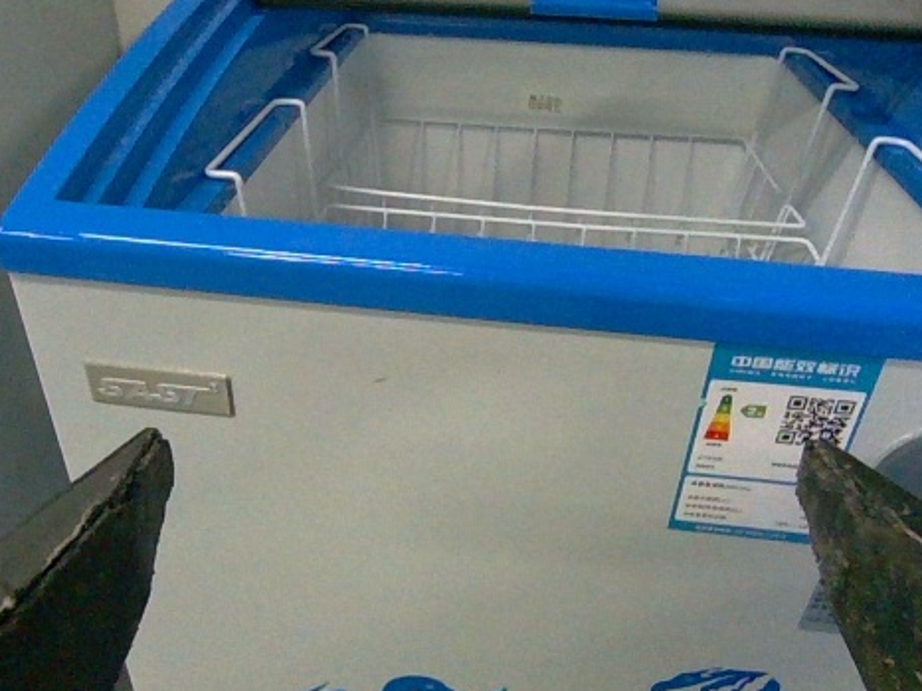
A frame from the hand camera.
Distance from the claw tips to the fridge seen at (x=434, y=466) is estimated at two hundred seventy-two millimetres.
